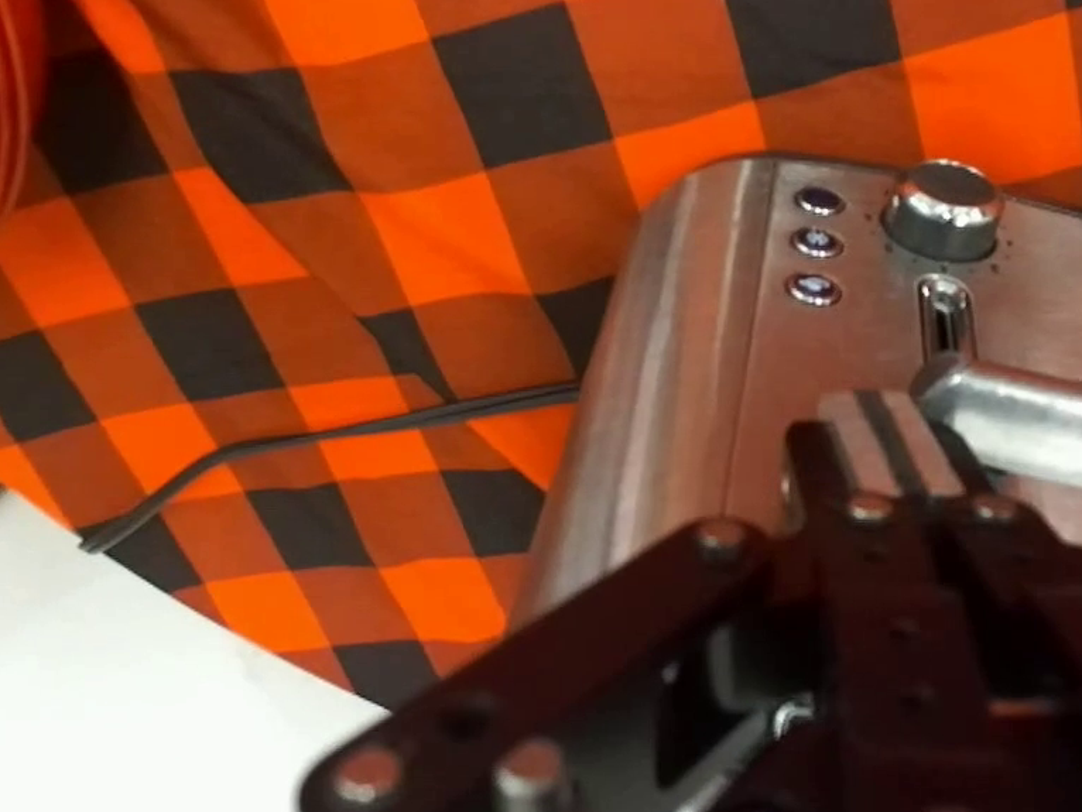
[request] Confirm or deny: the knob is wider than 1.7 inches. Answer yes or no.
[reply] No
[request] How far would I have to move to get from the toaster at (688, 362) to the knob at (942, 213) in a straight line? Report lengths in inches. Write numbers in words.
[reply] Three inches
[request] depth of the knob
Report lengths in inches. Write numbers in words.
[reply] Nine inches
